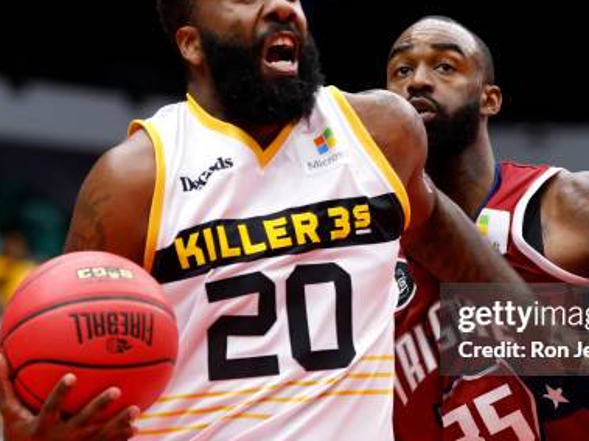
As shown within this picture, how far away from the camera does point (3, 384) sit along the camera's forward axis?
11.1 ft

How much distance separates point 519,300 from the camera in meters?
4.49

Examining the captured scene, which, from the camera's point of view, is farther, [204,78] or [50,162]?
[50,162]

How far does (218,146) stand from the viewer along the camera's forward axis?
3.76 metres

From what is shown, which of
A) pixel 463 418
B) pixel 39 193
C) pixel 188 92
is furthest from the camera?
pixel 39 193

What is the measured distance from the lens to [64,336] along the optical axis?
10.8ft

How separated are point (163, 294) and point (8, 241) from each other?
968 centimetres

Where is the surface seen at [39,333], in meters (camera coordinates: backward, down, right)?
(-3.32, 0.25, -0.57)

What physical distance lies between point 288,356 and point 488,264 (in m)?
1.09

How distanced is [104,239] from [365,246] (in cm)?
65

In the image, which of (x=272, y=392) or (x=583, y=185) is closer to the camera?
(x=272, y=392)

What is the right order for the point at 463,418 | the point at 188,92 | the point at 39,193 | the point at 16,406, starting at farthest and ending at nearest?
1. the point at 39,193
2. the point at 463,418
3. the point at 188,92
4. the point at 16,406

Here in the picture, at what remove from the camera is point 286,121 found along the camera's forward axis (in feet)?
12.6

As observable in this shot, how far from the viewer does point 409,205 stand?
398 cm

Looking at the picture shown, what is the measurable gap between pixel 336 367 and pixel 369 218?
1.32 feet

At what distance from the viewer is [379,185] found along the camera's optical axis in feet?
12.4

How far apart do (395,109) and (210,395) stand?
926mm

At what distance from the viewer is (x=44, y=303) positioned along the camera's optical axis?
3.36 m

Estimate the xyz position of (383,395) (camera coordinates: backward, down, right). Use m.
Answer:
(-3.69, 0.44, 0.22)

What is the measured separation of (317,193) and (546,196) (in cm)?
136

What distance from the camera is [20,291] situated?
11.3 ft

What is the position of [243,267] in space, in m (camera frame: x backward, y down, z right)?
(-3.60, 0.12, -0.12)

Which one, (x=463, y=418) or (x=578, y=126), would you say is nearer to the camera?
(x=463, y=418)
